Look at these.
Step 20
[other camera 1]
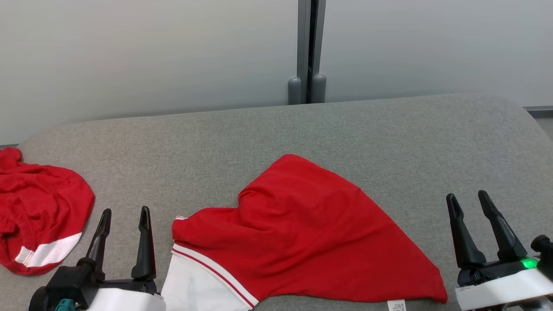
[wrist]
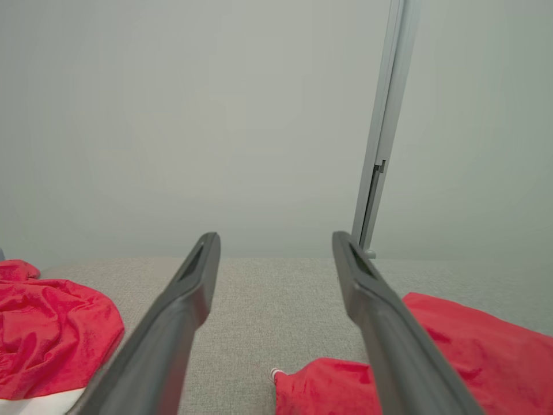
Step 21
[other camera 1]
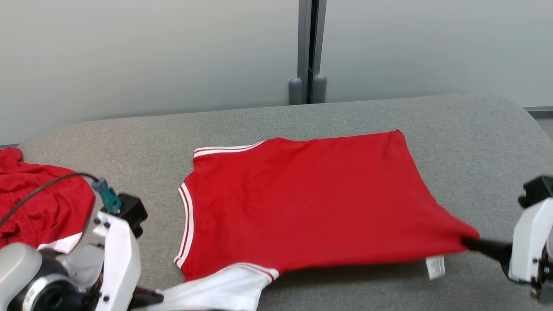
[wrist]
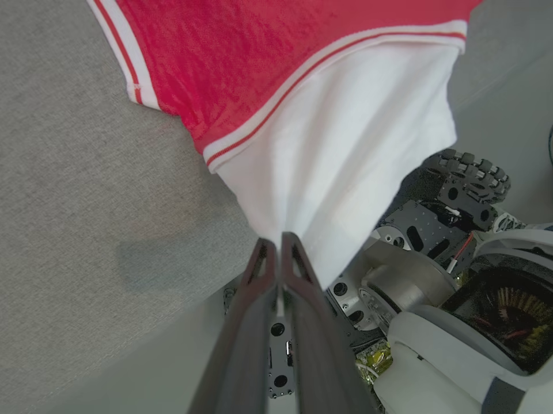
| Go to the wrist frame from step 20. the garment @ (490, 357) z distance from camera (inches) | 9.4 |
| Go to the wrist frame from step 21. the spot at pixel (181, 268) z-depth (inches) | 9.1 |
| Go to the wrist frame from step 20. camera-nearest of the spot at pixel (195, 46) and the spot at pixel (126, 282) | spot at pixel (126, 282) |
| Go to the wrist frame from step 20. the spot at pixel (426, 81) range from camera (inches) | 26.7 |
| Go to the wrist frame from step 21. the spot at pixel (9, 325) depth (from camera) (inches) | 7.7 |
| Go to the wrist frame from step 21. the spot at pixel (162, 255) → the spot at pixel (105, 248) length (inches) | 1.6 |
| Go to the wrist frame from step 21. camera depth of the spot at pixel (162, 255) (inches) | 8.9 |
